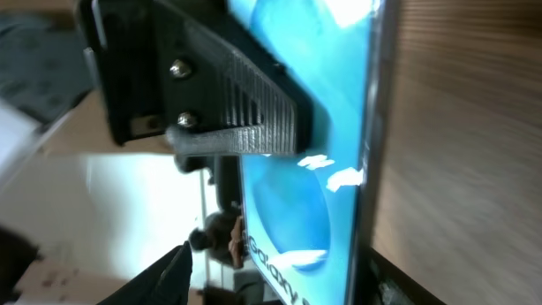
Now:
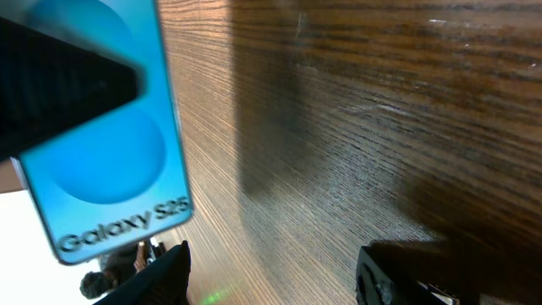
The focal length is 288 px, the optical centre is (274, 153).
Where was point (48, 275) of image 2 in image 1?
[168, 221]
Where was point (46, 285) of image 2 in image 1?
[165, 228]
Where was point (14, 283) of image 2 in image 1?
[146, 220]
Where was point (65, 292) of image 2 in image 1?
[177, 238]
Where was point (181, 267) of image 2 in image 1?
on the gripper
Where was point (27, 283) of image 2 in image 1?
[154, 223]
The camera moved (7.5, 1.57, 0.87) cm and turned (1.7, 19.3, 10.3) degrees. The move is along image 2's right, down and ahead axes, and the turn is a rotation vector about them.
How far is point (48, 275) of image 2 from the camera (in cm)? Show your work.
In image 1: (168, 221)
Lens distortion: small
With the camera's turn undone = (168, 221) rotated by (-1.7, -19.3, -10.3) degrees = (55, 277)
Shift in x = 55 - 48 = 7 px, too small to triangulate
Depth by eye: about 260.4 cm
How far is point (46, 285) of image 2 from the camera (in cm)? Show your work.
In image 1: (165, 228)
Lens distortion: small
With the camera's turn undone = (165, 228) rotated by (-1.7, -19.3, -10.3) degrees = (52, 287)
Shift in x = 52 - 46 = 6 px, too small to triangulate
Depth by eye: about 259.8 cm
